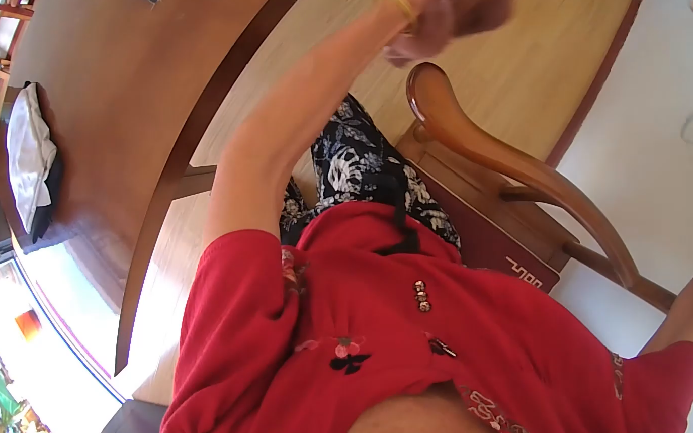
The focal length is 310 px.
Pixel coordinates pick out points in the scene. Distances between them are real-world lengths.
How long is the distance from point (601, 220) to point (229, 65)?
1.729ft

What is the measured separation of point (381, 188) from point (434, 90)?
20.3 centimetres

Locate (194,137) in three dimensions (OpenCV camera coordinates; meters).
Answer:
(-0.213, -0.101, 0.383)

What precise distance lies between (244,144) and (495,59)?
97.2 cm

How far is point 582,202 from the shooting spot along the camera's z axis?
1.013 feet

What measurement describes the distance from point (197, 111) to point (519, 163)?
39.5cm

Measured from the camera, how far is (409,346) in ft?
0.605

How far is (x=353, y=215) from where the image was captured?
0.406 meters

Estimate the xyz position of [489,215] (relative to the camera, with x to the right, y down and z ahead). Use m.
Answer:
(0.276, 0.001, 0.564)

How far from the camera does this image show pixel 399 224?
39.3cm

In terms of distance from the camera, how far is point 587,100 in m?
0.809

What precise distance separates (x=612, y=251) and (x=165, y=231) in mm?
661

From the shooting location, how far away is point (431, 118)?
0.310 metres

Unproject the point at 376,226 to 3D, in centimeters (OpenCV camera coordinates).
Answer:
(3.7, 1.2, 38.8)

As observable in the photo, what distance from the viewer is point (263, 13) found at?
0.317 meters

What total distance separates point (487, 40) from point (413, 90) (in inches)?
30.93

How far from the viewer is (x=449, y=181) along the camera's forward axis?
55.4 cm

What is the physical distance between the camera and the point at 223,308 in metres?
0.174
